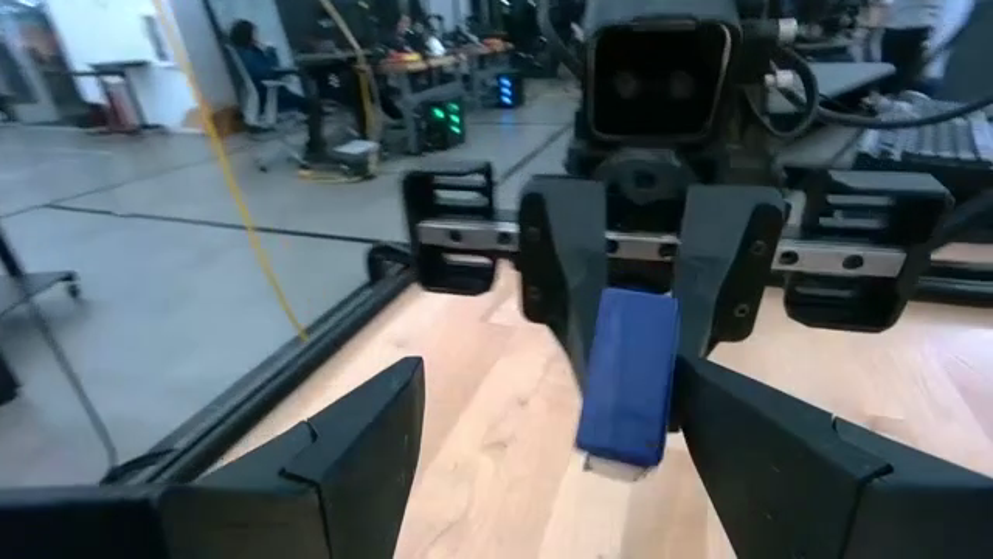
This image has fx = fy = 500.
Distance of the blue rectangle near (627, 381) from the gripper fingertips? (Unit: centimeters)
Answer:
Close to 1.8 centimeters.
